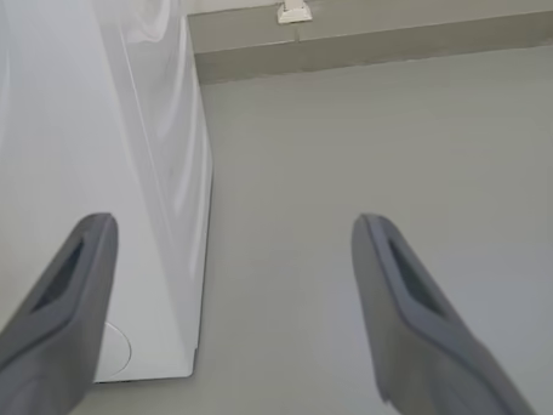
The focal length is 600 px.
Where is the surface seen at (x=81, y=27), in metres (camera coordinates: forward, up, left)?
(0.357, 0.114, 0.124)

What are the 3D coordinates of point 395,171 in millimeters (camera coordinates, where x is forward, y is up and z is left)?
(834, 51, -159)

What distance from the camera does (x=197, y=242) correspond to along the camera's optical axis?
646mm

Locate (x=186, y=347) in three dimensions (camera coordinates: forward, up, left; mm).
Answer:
(561, -127, 85)

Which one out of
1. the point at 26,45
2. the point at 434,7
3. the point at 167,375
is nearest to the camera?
the point at 26,45

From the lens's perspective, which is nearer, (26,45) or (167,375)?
(26,45)

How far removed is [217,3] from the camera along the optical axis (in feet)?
3.60

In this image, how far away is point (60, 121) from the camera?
40.0 centimetres

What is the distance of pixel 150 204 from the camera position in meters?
0.46

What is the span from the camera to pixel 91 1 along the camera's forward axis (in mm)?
352

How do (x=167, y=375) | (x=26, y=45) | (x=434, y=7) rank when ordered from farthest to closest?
(x=434, y=7), (x=167, y=375), (x=26, y=45)

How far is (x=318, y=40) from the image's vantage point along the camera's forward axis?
1024 millimetres

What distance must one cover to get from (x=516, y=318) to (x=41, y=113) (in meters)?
0.48

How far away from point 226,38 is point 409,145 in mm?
385

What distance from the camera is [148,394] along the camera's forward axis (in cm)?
58.8

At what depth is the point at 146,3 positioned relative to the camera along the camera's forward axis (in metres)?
0.47

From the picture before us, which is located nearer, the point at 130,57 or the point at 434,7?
the point at 130,57

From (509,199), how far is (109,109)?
0.55 m

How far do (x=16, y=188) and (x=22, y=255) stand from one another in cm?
6.9

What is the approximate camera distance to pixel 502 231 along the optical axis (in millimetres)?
720

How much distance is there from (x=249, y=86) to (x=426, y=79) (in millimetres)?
307

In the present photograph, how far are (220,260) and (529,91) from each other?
571 mm
